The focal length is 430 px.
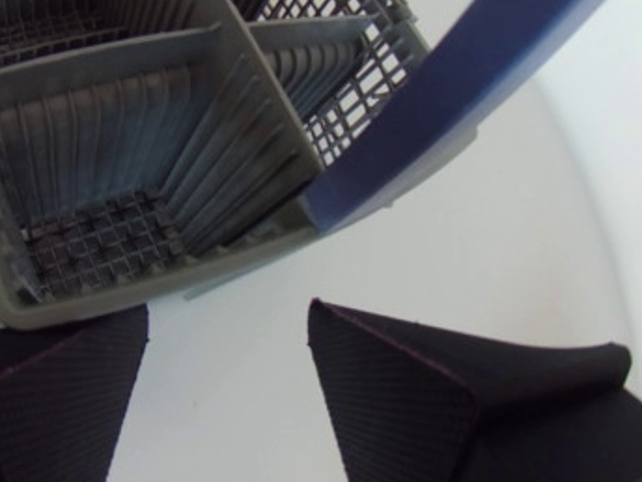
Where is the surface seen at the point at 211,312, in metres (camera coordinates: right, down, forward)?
(-0.051, 0.035, 0.196)

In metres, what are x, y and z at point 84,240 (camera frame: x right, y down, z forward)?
(-0.101, 0.001, 0.164)

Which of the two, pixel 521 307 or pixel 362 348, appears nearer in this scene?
pixel 362 348

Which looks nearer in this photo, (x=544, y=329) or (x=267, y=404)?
(x=267, y=404)

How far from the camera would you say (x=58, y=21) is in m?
0.176

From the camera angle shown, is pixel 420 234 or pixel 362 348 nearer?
pixel 362 348

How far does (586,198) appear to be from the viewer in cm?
49.0

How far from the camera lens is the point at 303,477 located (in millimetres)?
197

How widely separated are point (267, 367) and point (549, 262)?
31.2cm

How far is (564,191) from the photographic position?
447 mm

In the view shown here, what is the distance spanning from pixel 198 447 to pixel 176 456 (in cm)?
1.1

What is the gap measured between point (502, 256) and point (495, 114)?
15.6 centimetres

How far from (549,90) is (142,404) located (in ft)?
1.910

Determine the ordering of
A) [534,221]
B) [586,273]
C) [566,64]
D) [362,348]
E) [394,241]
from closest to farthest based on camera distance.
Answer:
[362,348] → [394,241] → [534,221] → [586,273] → [566,64]

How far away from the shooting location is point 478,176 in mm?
347

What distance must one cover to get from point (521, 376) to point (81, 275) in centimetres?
16.7

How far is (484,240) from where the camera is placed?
325 mm

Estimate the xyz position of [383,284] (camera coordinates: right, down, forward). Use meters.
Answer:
(0.038, 0.027, 0.256)

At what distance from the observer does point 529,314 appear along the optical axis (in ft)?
1.107

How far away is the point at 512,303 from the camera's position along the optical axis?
1.070ft

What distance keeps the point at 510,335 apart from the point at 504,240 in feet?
0.263

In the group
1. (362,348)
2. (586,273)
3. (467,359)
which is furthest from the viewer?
(586,273)

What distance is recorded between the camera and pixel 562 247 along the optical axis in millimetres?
406
